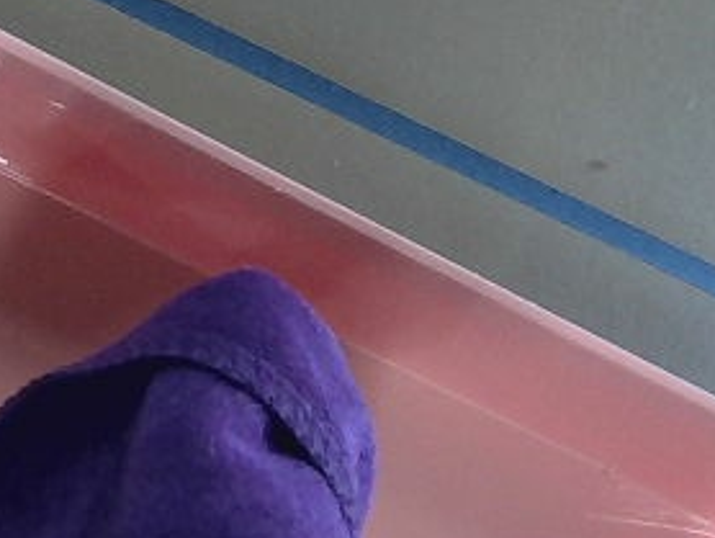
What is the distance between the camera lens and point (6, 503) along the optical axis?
0.774 feet

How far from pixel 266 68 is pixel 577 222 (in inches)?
4.79

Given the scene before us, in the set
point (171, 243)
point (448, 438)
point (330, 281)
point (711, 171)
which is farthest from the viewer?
point (711, 171)

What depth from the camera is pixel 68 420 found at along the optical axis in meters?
0.23

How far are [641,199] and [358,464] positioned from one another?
23.4cm

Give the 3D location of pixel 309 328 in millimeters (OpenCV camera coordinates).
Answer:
(-10, 12, 245)

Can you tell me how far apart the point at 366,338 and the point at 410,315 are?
4.0 centimetres

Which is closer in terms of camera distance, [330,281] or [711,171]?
[330,281]

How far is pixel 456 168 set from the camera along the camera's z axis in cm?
41.2

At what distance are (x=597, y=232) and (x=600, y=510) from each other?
95 mm

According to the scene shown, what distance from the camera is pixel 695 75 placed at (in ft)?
1.47

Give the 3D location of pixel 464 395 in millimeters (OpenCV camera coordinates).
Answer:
(34, 41, 400)

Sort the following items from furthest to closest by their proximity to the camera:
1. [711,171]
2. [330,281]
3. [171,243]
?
[711,171]
[171,243]
[330,281]

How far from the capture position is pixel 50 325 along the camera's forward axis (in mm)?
356

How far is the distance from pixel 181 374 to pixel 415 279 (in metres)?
0.10

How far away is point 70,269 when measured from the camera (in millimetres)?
359

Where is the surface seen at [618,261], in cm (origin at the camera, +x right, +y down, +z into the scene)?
(9.0, -0.3, 43.1)

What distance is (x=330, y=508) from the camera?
220 mm

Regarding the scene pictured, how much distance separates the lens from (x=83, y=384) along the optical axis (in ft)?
0.77

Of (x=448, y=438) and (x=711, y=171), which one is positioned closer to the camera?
(x=448, y=438)

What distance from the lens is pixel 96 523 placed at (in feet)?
0.74
